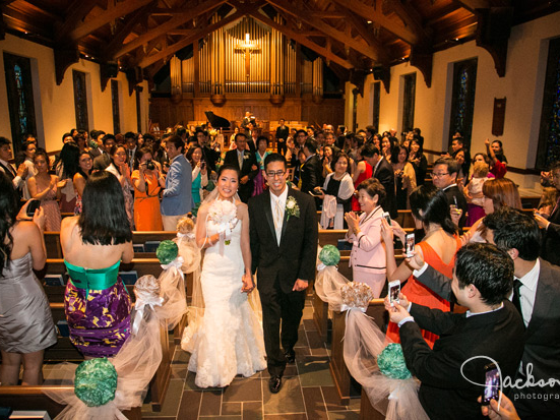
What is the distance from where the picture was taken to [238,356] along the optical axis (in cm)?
326

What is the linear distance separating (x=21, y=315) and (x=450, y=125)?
34.4 feet

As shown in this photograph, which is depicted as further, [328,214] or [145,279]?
[328,214]

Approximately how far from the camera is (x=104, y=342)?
2.52m

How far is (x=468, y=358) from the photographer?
1.57 meters

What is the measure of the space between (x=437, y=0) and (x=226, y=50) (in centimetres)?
1200

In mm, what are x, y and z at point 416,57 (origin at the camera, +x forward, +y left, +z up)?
(11415, -3736, 4185)

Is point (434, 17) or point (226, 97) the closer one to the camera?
point (434, 17)

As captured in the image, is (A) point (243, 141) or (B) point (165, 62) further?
(B) point (165, 62)

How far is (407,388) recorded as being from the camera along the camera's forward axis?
80.2 inches

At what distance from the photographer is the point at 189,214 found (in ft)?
16.3

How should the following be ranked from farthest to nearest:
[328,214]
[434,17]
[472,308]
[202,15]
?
[202,15] → [434,17] → [328,214] → [472,308]

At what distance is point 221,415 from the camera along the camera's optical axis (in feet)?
9.38

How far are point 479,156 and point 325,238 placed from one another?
8.54 ft

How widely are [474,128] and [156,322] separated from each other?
8876mm

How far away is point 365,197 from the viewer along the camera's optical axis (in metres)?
3.17

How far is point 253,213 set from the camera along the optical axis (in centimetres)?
304

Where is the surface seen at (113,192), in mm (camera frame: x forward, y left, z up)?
(2379, 958, 99)

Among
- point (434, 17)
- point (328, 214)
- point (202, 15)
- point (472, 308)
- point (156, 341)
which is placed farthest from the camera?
point (202, 15)

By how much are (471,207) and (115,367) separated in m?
4.20

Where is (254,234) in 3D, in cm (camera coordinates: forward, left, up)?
(307, 19, -18)

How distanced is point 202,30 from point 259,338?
15.3 m

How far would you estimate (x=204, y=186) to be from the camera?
6586 millimetres
